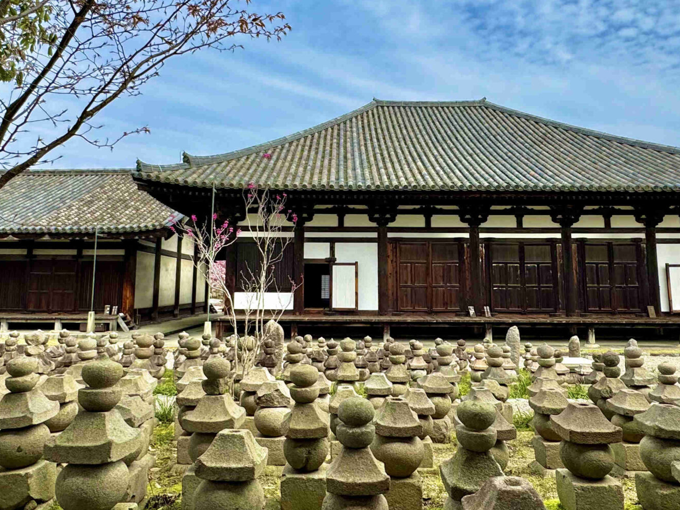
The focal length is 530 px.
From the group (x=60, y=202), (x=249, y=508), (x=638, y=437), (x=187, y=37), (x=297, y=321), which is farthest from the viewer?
(x=60, y=202)

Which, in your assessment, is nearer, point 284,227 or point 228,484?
point 228,484

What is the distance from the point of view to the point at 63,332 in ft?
32.4

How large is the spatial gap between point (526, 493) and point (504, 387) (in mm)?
3905

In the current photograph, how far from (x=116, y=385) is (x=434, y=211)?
477 inches

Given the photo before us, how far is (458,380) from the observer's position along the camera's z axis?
5735mm

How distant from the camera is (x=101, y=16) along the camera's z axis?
9.35ft

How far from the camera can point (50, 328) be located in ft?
55.7

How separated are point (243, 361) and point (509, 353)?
3873 millimetres

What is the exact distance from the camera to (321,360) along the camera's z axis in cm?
647

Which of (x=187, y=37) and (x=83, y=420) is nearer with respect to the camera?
(x=83, y=420)

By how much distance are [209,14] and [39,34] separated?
114cm

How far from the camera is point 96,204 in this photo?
19.6 meters

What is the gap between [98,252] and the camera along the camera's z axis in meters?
17.3

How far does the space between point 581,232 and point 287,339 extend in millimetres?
8152

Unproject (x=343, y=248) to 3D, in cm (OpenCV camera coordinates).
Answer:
(8, -23, 1410)

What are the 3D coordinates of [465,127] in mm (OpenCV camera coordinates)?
(4527, -4697, 18983)

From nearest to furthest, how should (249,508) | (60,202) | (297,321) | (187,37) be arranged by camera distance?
(249,508) < (187,37) < (297,321) < (60,202)

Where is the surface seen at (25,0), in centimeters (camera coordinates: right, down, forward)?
(-195, -159, 315)

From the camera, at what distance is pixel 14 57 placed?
3286 mm

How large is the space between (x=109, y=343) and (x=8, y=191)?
17174mm

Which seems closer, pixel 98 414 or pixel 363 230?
pixel 98 414

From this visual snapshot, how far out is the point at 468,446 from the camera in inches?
90.8
